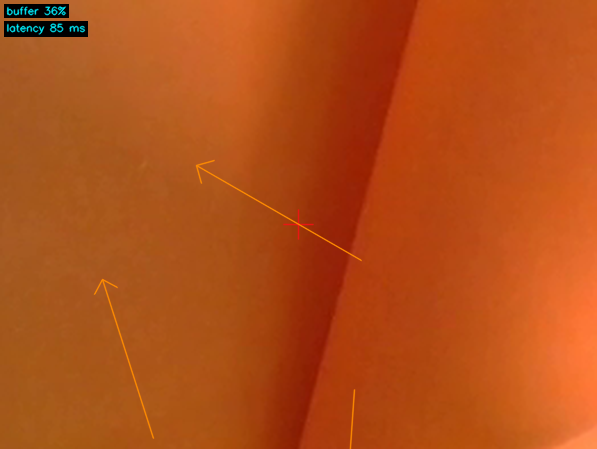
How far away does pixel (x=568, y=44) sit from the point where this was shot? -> About 7.6 cm
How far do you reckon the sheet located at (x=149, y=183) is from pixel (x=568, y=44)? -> About 3.8 cm
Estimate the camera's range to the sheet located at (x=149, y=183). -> About 6.6 cm
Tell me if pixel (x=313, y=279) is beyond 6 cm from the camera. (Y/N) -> Y
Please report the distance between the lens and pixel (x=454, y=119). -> About 7.7 cm
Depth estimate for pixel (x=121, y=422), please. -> About 6.9 cm
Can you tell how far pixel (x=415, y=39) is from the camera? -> About 7.6 cm
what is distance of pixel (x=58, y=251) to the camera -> About 6.3 cm
